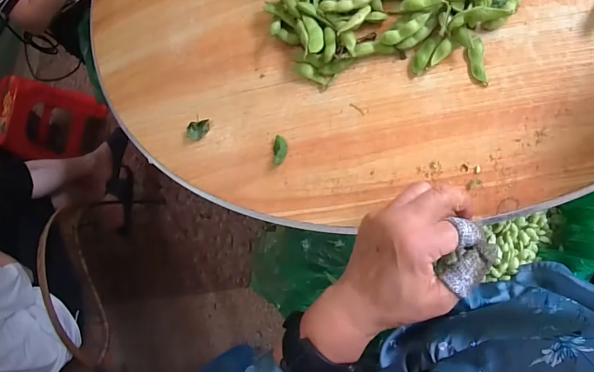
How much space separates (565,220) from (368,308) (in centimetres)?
35.3

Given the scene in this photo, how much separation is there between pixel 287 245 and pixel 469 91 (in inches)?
14.44

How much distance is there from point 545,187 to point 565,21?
150 millimetres

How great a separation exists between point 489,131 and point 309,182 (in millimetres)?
161

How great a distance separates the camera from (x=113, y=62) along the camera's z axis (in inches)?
21.10

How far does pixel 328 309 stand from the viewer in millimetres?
280

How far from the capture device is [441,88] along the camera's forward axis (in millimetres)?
317

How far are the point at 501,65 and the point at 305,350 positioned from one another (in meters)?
0.277

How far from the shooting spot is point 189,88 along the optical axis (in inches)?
17.68

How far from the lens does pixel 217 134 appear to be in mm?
415

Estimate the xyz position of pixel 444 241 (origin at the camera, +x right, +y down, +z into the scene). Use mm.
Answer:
(92, 37, 244)

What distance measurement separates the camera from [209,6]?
0.464 meters

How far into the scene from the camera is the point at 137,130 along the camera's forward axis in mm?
480

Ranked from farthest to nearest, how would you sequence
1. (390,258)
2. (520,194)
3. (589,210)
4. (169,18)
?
(169,18), (589,210), (520,194), (390,258)

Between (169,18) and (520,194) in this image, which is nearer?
(520,194)

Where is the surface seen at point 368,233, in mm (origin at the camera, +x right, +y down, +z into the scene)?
(48, 33, 278)

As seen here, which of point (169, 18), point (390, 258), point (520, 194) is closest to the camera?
point (390, 258)

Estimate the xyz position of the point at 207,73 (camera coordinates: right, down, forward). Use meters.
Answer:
(-0.106, -0.121, 0.441)

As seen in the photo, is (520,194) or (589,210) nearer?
(520,194)

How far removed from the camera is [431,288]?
24.9cm

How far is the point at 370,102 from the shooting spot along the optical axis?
34.3 cm

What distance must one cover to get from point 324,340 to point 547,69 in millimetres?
277
